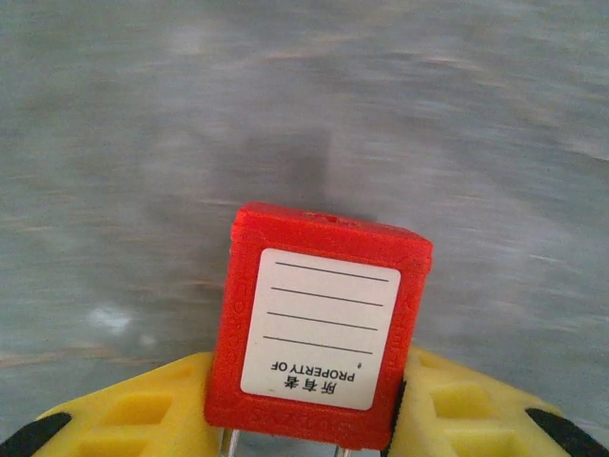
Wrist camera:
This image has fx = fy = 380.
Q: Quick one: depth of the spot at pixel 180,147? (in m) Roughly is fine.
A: Somewhere near 0.09 metres.
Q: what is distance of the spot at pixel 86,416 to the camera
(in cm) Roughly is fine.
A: 6 centimetres, roughly.
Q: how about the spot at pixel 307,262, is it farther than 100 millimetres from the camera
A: no
